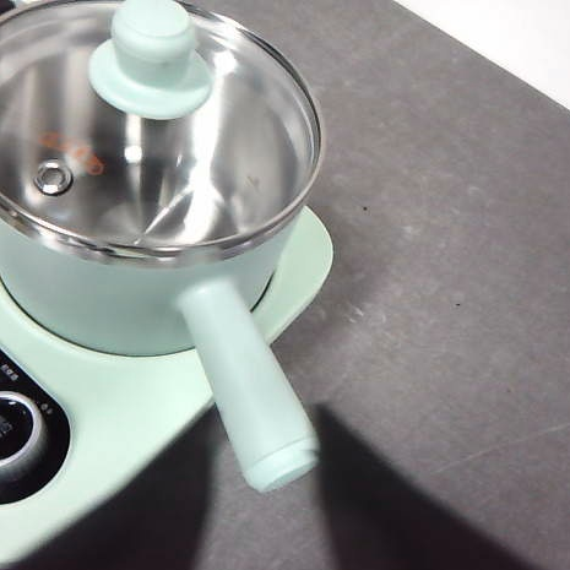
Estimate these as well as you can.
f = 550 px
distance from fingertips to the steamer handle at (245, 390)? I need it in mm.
About 86 mm.
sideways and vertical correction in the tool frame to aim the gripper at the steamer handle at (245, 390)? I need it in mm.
Left by 7 mm, then down by 38 mm.
